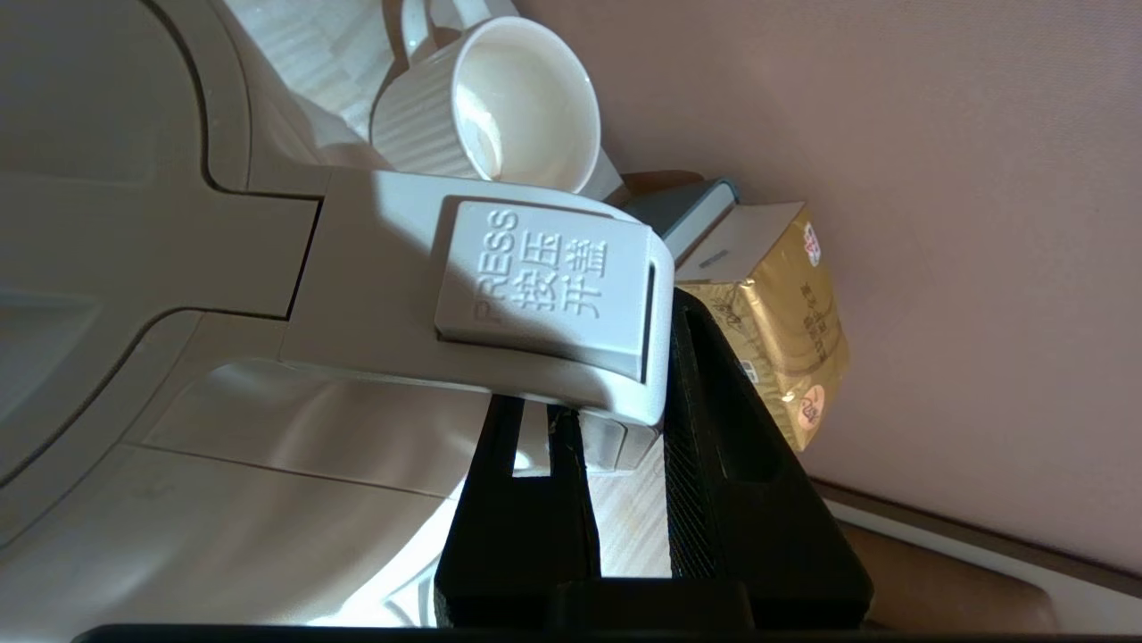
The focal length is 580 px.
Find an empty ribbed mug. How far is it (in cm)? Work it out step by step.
Position in the image: (500, 108)
Opposite edges: (386, 85), (598, 111)
Size in the image = √((598 − 386)² + (111 − 85)²) = 214 px
Physical size ≈ 11.0 cm
Depth = focal length × physical size ÷ size in the image = 580 × 11.0 ÷ 214 = 29.8 cm
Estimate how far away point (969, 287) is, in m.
0.36
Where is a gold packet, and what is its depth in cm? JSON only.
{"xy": [786, 322], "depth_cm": 34.1}
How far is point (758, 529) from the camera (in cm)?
7.3
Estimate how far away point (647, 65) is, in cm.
36.7
